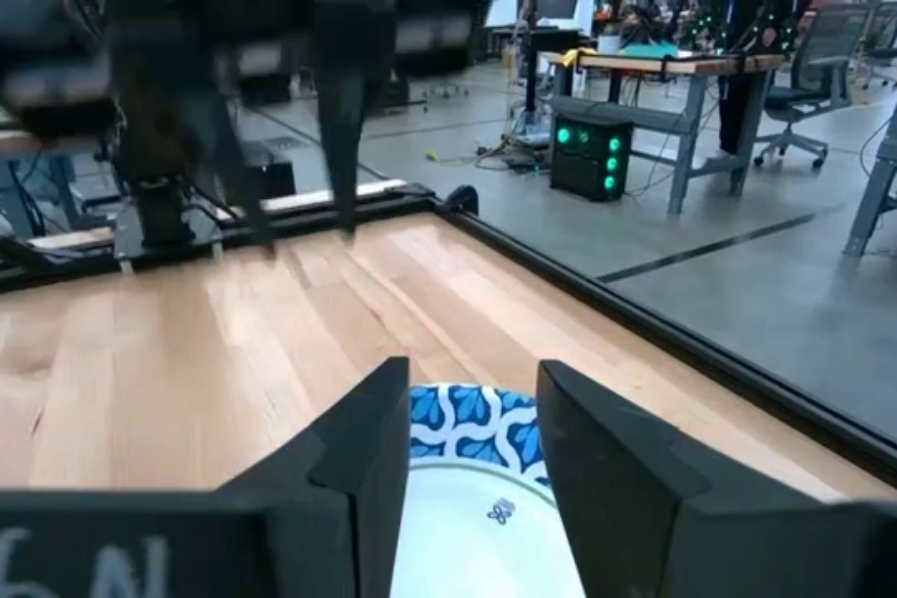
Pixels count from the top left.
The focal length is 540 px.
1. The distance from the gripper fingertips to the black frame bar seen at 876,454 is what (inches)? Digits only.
14.1
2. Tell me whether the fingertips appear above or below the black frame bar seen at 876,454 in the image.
above
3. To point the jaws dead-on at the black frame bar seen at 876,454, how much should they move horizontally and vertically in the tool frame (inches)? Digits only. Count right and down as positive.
(10.7, 5.9)
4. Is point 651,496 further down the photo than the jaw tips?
yes
